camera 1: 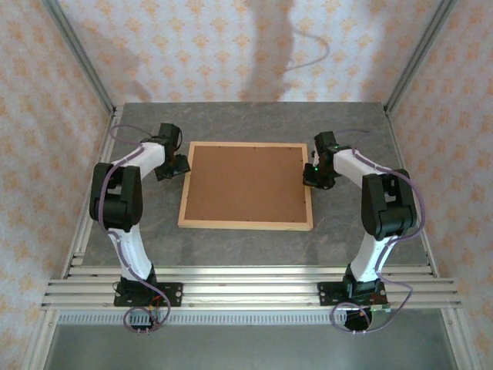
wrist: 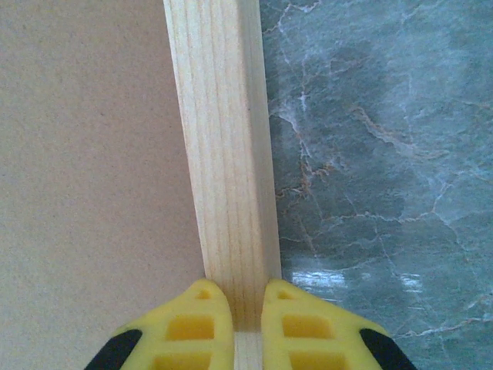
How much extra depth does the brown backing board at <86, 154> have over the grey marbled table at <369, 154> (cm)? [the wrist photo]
3.0 centimeters
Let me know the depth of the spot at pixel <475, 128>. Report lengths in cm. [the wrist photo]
8.4 centimeters
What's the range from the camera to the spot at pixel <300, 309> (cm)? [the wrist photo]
7.3 centimeters
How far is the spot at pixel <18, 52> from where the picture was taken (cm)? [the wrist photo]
11.7 centimeters
